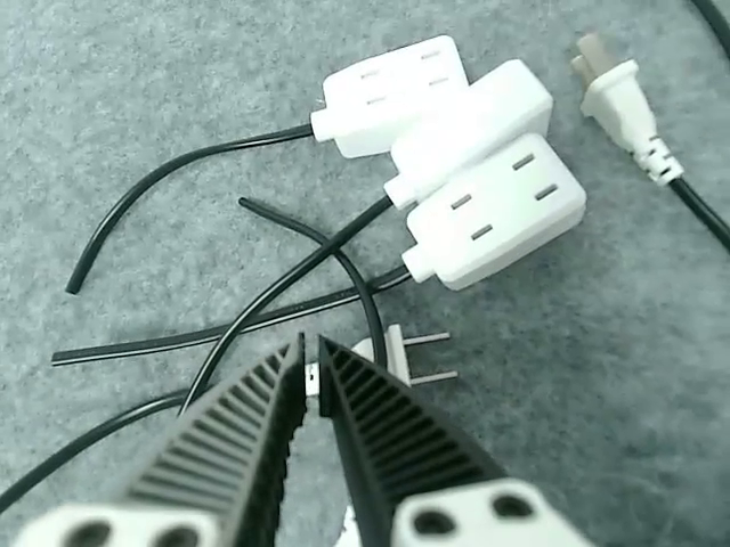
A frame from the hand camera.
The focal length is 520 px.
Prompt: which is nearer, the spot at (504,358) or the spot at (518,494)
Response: The spot at (518,494)

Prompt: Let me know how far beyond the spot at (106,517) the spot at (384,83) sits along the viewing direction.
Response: 84 mm

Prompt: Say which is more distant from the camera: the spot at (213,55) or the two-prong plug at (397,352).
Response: The spot at (213,55)

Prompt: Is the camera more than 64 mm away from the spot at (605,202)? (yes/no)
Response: Yes

